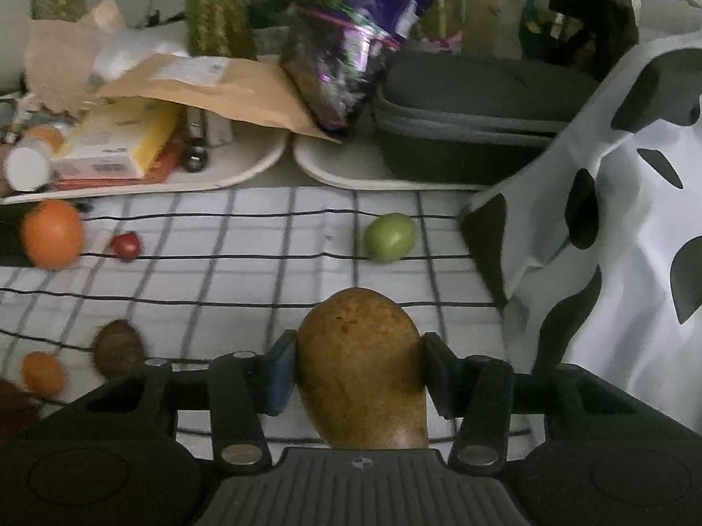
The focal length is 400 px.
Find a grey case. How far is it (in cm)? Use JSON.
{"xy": [474, 122], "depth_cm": 23.8}
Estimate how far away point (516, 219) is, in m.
0.23
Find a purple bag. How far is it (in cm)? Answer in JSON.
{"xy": [367, 10], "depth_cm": 27.4}
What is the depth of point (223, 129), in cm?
33.5
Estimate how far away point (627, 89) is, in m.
0.18
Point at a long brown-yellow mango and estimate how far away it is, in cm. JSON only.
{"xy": [361, 372], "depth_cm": 11.8}
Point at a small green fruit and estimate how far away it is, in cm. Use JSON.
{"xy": [389, 238], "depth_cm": 23.4}
